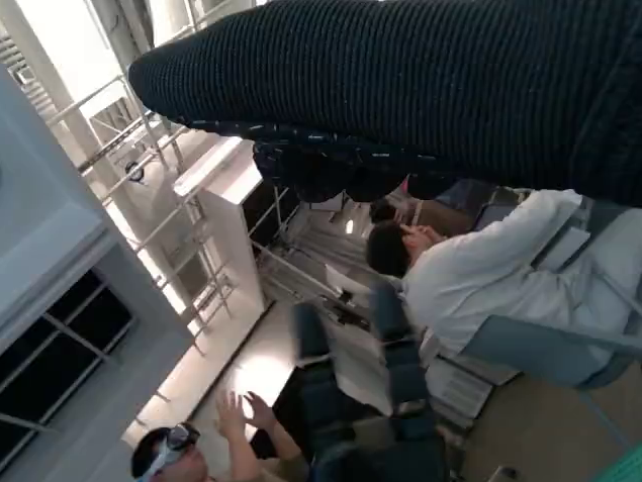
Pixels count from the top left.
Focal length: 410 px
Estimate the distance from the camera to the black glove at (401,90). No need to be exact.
6 centimetres
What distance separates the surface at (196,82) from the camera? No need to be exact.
7 centimetres
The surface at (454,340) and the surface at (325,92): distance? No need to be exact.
109 centimetres
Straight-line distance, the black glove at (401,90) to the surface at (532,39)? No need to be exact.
2 centimetres
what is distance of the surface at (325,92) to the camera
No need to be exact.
7 centimetres
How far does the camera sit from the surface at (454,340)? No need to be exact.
106 centimetres
